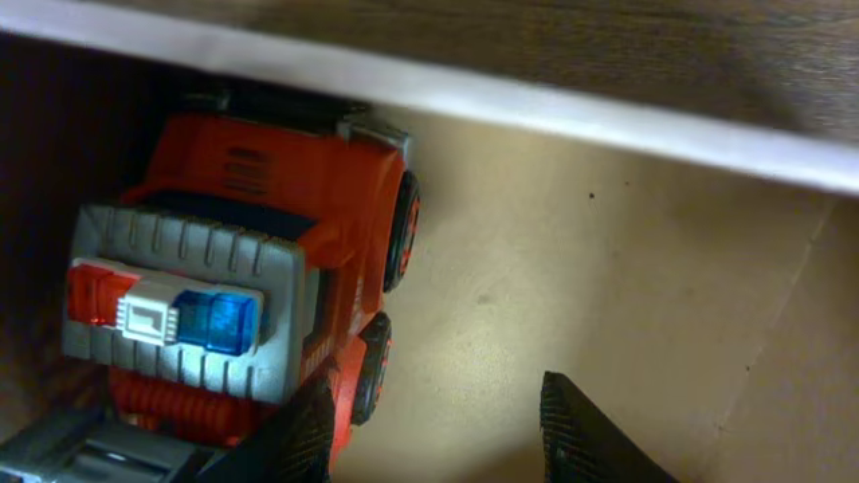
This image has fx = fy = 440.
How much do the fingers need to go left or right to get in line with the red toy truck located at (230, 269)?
1.4 inches left.

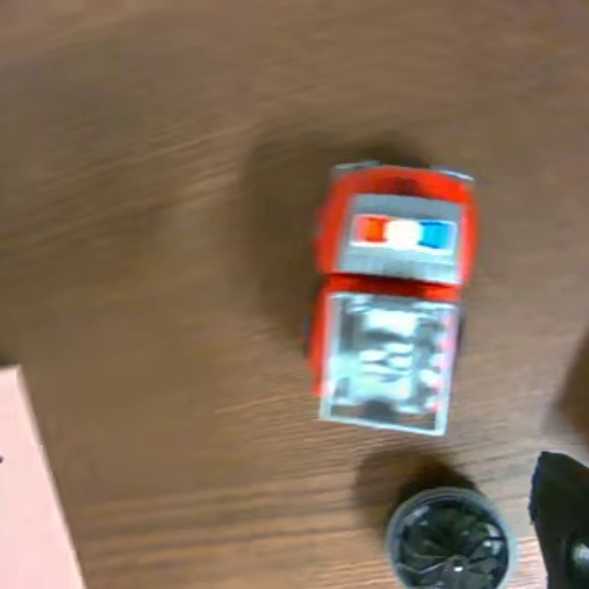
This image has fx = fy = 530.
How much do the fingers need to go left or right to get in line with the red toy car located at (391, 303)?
1.8 inches right.

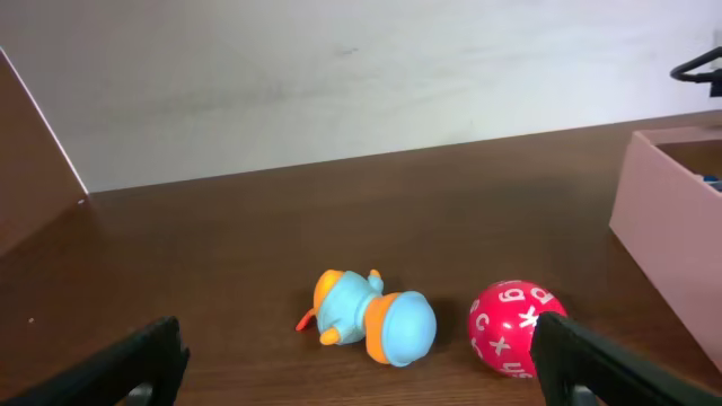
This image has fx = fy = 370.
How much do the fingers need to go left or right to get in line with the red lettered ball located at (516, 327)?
3.8 inches right.

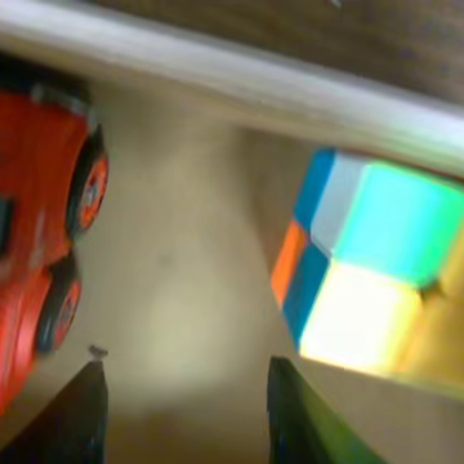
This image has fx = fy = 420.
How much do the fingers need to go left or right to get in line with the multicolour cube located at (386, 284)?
2.0 inches right.

